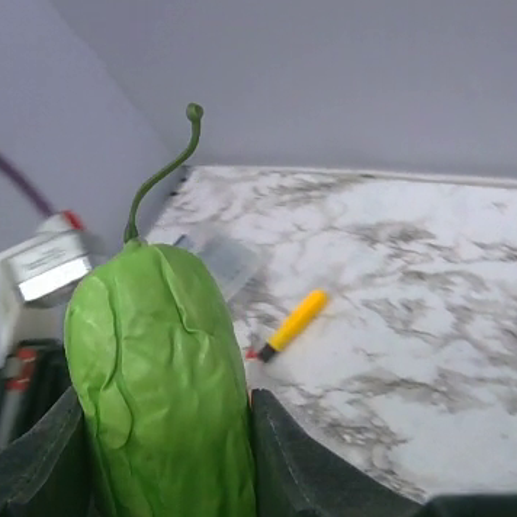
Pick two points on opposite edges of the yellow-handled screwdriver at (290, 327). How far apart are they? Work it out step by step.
Physical size ≈ 10.3 cm
Edges: (258, 359), (326, 292)
Apparent size = √((326 - 258)² + (359 - 292)²) = 95 px
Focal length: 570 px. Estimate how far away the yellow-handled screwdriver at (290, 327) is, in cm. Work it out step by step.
Distance = focal length × physical size / apparent size = 570 × 10.3 / 95 = 61.8 cm
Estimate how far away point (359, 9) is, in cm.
51.5
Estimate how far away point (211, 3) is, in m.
0.612
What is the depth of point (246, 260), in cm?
67.8
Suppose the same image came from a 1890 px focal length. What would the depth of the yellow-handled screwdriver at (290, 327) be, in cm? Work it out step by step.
Distance = focal length × physical size / apparent size = 1890 × 10.3 / 95 = 204.9 cm
